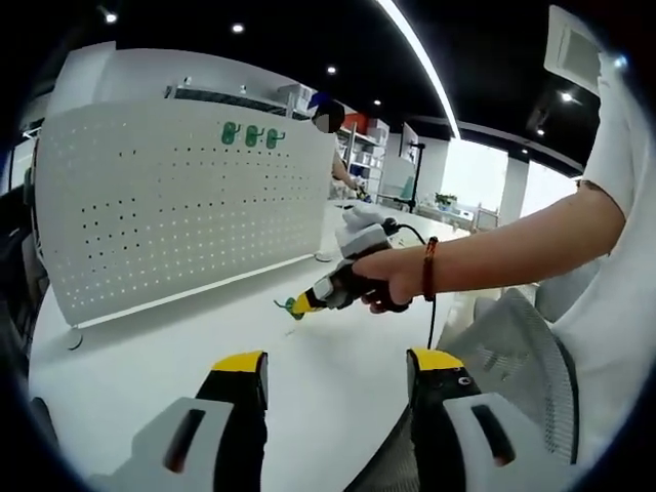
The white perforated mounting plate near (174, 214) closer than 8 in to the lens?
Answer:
No
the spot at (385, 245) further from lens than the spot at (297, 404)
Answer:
Yes
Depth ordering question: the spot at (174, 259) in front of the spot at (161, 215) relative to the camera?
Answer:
No
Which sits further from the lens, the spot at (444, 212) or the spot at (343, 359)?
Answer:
spot at (444, 212)
